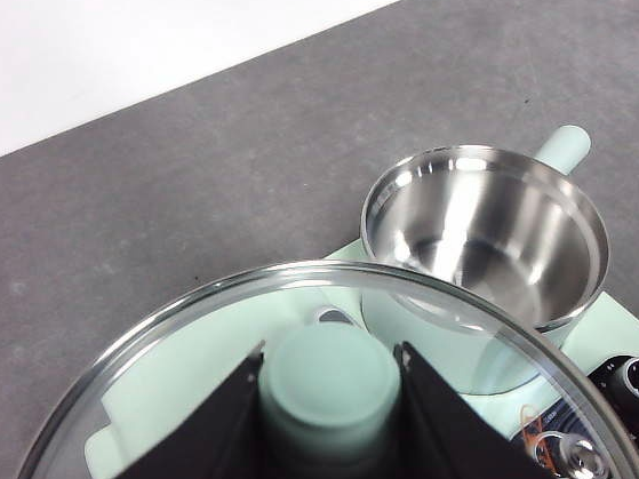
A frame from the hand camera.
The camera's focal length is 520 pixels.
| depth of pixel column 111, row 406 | 14.4 cm |
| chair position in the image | Can't see any chair |
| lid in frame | 1 |
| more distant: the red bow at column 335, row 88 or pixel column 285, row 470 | Not in the image |
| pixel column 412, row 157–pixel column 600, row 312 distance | 18.6 cm |
